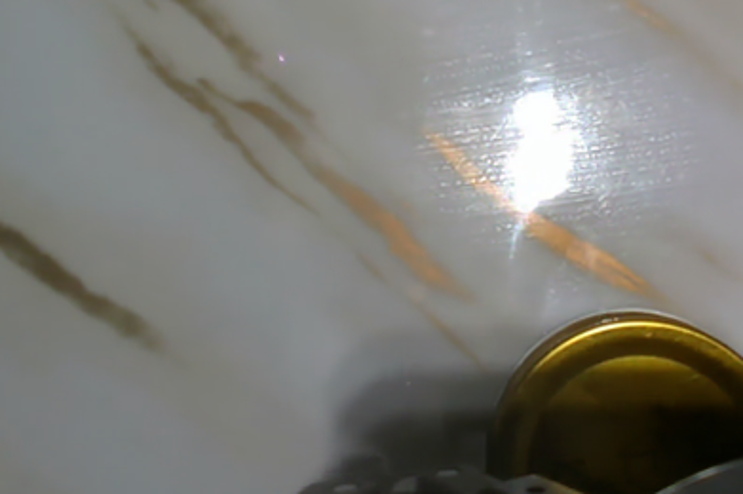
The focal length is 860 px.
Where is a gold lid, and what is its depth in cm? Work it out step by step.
Pixel: (635, 405)
Edges: (487, 460), (741, 359)
Size in pixels = sqrt((741 - 487)^2 + (460 - 359)^2) = 273 px
Actual size: about 6.4 cm
Distance = focal length * actual size / size in pixels = 860 * 6.4 / 273 = 20.2 cm
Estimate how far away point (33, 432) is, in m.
0.211
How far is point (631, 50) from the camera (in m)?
0.216
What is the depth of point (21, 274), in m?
0.212
